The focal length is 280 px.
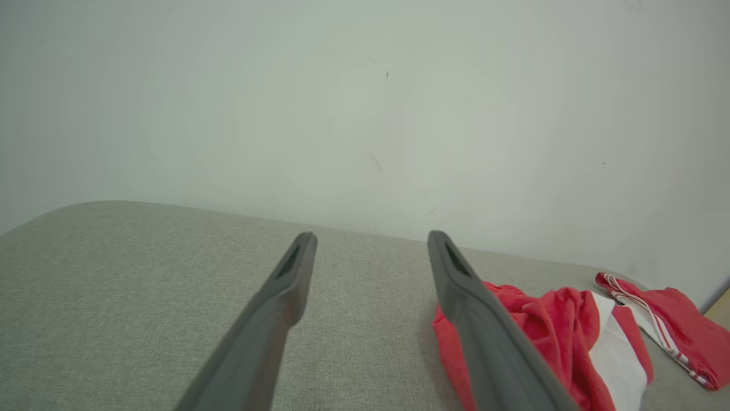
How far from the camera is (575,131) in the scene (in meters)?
0.619

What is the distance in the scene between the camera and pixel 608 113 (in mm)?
612

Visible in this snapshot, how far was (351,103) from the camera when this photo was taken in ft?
1.728

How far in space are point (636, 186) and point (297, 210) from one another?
0.854 meters

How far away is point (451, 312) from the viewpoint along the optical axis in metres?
0.080

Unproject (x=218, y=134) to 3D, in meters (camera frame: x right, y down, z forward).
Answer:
(-0.269, -0.118, 0.516)

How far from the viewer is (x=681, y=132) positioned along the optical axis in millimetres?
660

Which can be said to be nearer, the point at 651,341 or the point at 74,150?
the point at 651,341

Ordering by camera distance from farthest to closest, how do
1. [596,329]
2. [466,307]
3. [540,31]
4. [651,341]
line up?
[540,31] > [651,341] > [596,329] > [466,307]

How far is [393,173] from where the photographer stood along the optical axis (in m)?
0.595

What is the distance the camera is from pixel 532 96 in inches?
22.56

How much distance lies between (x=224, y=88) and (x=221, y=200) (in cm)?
21.4

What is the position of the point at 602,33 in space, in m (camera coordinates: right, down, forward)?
(0.476, -0.331, 0.542)

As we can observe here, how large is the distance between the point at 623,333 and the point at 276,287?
243mm

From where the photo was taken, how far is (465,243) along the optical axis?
694mm

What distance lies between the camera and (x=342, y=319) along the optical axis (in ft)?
0.847

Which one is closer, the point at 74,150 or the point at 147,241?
the point at 147,241

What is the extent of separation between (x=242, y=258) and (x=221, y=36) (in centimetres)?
37.9

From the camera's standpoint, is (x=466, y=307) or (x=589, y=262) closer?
(x=466, y=307)

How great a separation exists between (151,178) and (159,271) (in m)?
0.355

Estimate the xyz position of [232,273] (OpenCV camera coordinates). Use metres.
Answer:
(-0.133, 0.075, 0.284)

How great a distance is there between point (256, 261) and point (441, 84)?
17.83 inches

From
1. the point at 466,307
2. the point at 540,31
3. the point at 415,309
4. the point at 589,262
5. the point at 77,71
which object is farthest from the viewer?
the point at 589,262
